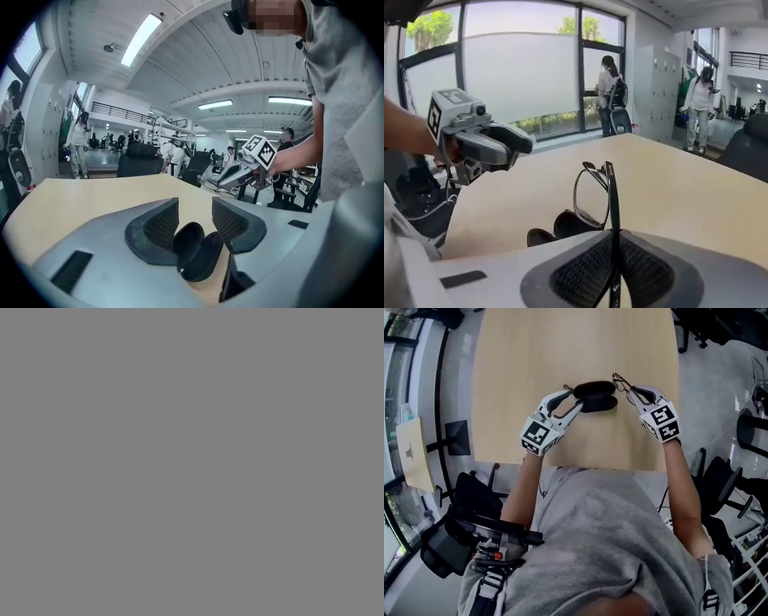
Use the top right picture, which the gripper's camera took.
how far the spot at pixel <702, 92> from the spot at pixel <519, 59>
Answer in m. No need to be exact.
2.83 m
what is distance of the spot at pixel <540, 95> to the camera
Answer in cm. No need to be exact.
226 cm
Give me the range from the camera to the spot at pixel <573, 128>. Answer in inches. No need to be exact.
105 in
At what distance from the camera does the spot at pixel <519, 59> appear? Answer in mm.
1952 mm
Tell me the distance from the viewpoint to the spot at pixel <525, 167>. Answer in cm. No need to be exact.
67 cm
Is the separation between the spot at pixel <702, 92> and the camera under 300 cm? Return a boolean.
true
